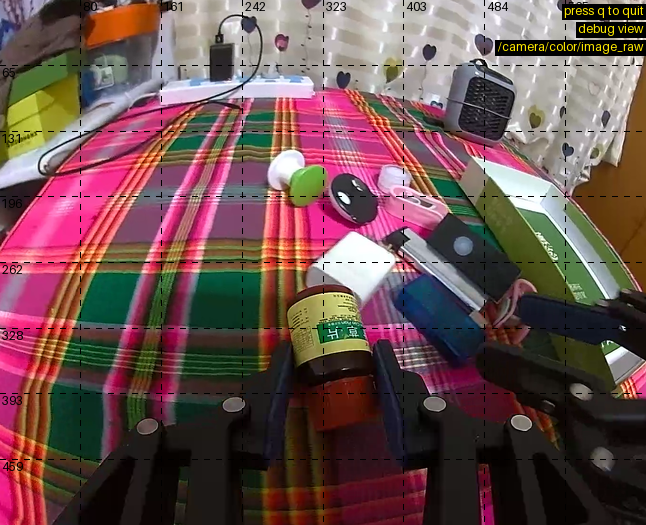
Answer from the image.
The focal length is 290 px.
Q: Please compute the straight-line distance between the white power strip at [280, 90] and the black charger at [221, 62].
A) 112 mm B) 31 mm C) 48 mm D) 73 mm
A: A)
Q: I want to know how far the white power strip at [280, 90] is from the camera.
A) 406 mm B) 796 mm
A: A)
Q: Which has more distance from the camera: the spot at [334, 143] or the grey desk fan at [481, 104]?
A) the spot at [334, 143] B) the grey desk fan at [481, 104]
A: B)
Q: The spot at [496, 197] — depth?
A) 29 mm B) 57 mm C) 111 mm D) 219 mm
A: D)
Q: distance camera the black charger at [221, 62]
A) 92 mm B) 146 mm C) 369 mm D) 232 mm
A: C)
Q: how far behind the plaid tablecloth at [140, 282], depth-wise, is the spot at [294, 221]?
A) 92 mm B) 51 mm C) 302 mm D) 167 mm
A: B)
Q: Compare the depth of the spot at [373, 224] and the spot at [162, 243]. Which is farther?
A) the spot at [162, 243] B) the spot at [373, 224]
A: B)
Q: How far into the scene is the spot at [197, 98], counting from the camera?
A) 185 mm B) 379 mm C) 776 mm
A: B)
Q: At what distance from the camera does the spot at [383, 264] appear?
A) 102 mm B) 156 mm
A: B)
